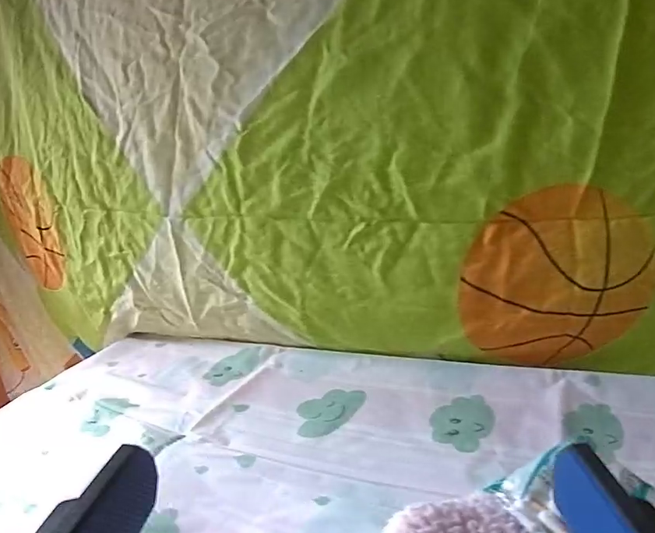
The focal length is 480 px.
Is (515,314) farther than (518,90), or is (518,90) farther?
(515,314)

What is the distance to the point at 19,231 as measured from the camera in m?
0.52

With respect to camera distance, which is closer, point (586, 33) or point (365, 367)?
point (586, 33)

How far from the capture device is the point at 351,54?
1.014 feet

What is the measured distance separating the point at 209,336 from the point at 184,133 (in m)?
0.20

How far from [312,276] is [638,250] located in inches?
9.68

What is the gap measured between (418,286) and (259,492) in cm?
18.4

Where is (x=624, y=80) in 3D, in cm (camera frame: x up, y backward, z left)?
(12.3, -24.3, -18.5)

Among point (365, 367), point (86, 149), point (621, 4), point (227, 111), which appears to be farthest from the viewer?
point (86, 149)

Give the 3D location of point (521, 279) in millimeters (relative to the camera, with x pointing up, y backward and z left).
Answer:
(-7, -314, -135)

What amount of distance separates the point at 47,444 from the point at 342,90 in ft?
1.13

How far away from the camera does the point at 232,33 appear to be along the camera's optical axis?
33.7 centimetres

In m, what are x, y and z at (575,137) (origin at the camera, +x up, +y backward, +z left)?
(0.086, -0.268, -0.156)

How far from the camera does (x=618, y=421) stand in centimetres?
27.2

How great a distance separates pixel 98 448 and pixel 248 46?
31.8 centimetres

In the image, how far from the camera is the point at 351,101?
31.9 centimetres

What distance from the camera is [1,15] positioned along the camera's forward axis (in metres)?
0.43

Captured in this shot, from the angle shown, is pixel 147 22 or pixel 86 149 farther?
pixel 86 149

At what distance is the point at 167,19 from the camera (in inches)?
13.99

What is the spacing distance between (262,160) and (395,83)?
117 mm

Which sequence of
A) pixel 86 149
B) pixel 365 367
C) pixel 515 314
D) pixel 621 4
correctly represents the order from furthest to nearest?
pixel 86 149 → pixel 365 367 → pixel 515 314 → pixel 621 4

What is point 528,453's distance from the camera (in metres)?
0.26

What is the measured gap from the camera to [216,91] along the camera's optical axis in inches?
14.02
